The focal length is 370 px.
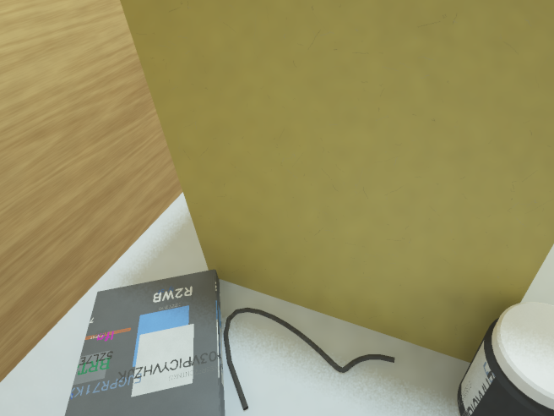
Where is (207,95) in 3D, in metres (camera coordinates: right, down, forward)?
(-0.051, -0.084, 0.272)

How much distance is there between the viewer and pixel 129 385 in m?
0.342

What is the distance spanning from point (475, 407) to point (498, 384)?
1.96 inches

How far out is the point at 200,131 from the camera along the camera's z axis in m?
0.300

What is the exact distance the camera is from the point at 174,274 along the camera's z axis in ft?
1.505

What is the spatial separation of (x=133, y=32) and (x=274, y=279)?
0.851 feet

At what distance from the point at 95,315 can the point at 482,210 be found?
379mm

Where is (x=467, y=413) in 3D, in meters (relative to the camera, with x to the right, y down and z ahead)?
(0.153, 0.163, 0.293)

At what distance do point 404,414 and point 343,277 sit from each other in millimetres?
124

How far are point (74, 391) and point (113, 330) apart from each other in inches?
2.31

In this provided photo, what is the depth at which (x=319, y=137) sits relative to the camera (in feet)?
0.828

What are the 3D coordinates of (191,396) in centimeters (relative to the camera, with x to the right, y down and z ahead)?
(-7.2, 16.1, 32.8)

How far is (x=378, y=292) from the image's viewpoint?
1.094ft

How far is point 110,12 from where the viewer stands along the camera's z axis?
0.755 meters

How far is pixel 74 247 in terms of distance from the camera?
0.812m

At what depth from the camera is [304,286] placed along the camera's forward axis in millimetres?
379

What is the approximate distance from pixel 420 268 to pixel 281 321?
16.3 cm

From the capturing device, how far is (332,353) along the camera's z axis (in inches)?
14.33
